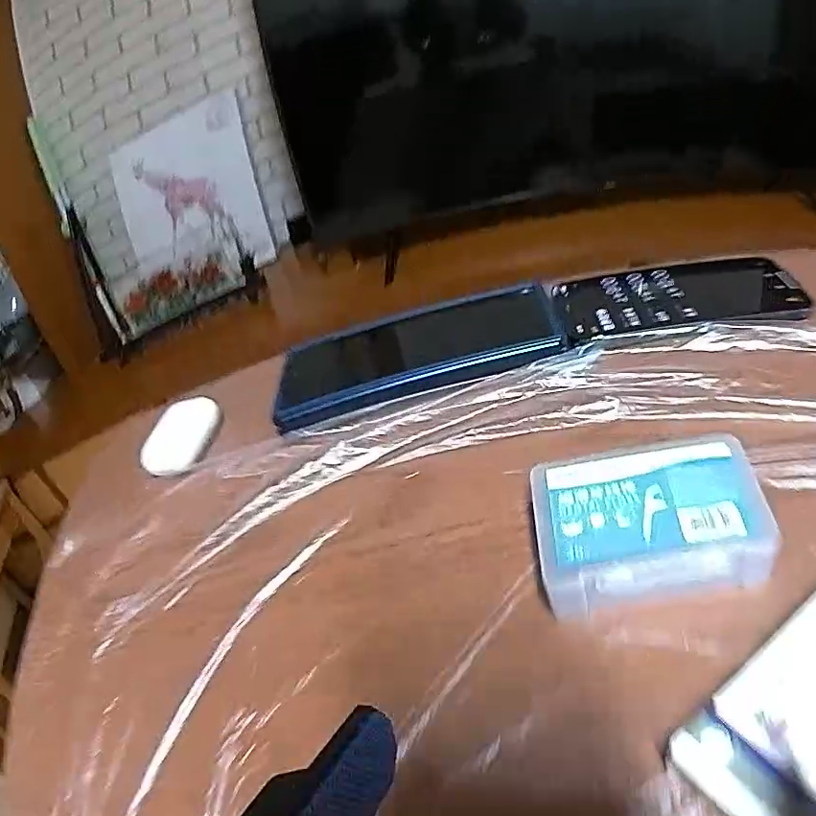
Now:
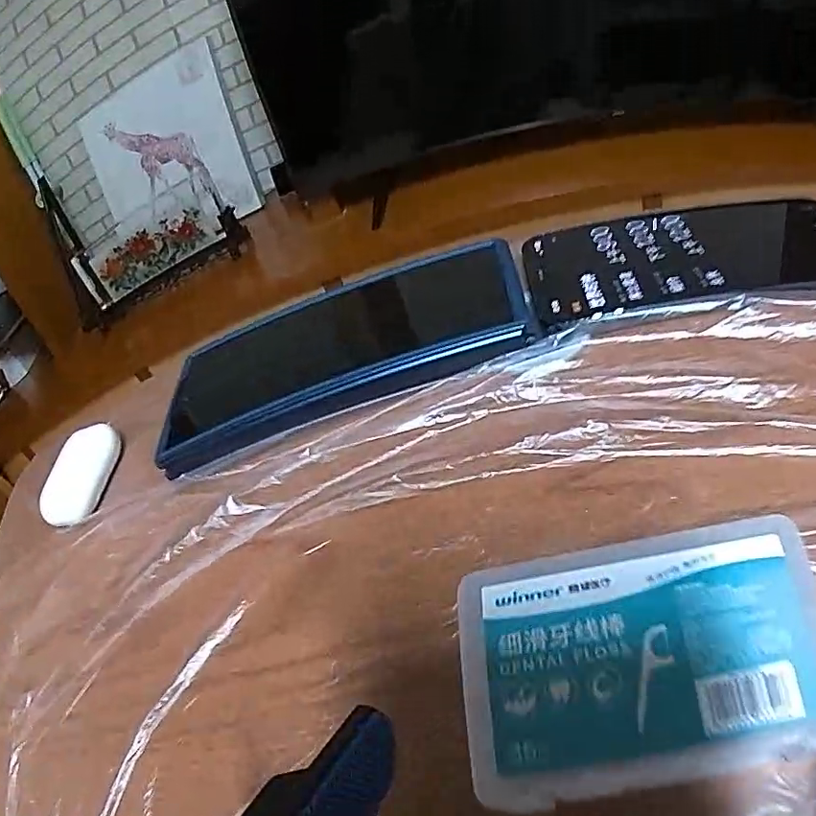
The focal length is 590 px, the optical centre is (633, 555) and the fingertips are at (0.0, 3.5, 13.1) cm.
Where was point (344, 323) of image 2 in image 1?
[424, 331]
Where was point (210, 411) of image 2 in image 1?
[318, 385]
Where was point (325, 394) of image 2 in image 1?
[413, 378]
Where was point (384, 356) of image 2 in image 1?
[456, 355]
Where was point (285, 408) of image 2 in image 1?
[382, 385]
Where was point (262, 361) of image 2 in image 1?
[359, 351]
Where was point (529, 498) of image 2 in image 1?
[567, 443]
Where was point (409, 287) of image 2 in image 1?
[474, 310]
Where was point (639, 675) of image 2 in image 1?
[644, 512]
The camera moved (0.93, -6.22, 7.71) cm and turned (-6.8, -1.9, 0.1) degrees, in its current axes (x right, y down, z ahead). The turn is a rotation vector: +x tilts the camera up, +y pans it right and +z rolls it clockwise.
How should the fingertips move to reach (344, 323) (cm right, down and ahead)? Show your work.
In image 1: (424, 331)
Lens distortion: too large to triangulate
Depth ≈ 19.8 cm
Right of the camera ≈ -11.3 cm
Down from the camera ≈ -9.1 cm
Offset = (right, down, depth) − fingertips = (-11.3, -9.1, 19.8) − (0.0, 3.5, 13.1) = (-11.3, -12.6, 6.7) cm
If I closed now, would that point be between the fingertips? no
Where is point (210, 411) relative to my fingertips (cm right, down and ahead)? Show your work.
In image 1: (318, 385)
Lens distortion: too large to triangulate
Depth ≈ 18.1 cm
Right of the camera ≈ -16.5 cm
Down from the camera ≈ -5.6 cm
Offset = (right, down, depth) − fingertips = (-16.5, -5.6, 18.1) − (0.0, 3.5, 13.1) = (-16.5, -9.1, 5.0) cm
If I closed now, would that point be between the fingertips? no
